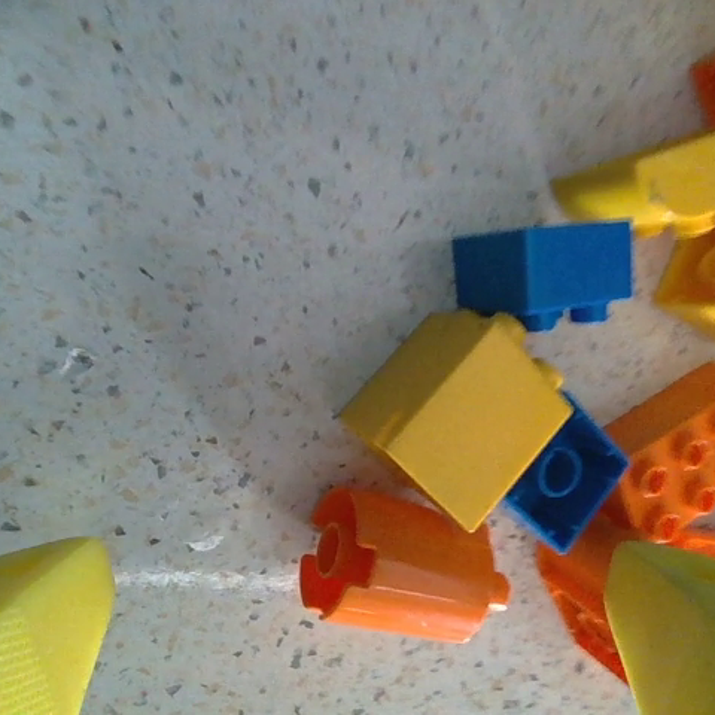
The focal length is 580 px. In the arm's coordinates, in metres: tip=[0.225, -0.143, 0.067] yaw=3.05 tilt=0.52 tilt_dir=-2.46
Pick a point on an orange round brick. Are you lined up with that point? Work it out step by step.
Orange round brick: at (402, 566)
Spot straight below the gripper: (272, 467)
Error right in the picture ≈ 0.023 m
Error up in the picture ≈ -0.016 m
Picture right, in the arm's axes = (cos(yaw), sin(yaw)) = (cos(3.05), sin(3.05)) = (-0.996, 0.091)
Picture up, in the arm's axes = (-sin(yaw), cos(yaw)) = (-0.091, -0.996)
Move = error right × picture right + error up × picture up = 0.023 × (-0.996, 0.091) + (-0.016) × (-0.091, -0.996) = (-0.021, 0.018) m
Target = tip + move = (0.225, -0.143) + (-0.021, 0.018) = (0.204, -0.125) m
Length of the move = √((-0.021)² + 0.018²) = 0.028 m
Lined up (within 0.02 m)? 0.028 ≥ 0.02, so no
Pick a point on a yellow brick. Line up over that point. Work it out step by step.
Yellow brick: at (458, 414)
Spot straight below the gripper: (272, 467)
Error right in the picture ≈ 0.035 m
Error up in the picture ≈ 0.017 m
Picture right, in the arm's axes = (cos(yaw), sin(yaw)) = (cos(3.05), sin(3.05)) = (-0.996, 0.091)
Picture up, in the arm's axes = (-sin(yaw), cos(yaw)) = (-0.091, -0.996)
Move = error right × picture right + error up × picture up = 0.035 × (-0.996, 0.091) + 0.017 × (-0.091, -0.996) = (-0.036, -0.014) m
Target = tip + move = (0.225, -0.143) + (-0.036, -0.014) = (0.189, -0.157) m
Length of the move = √((-0.036)² + (-0.014)²) = 0.039 m
Lined up to begin with (within 0.02 m)? 0.039 ≥ 0.02, so no
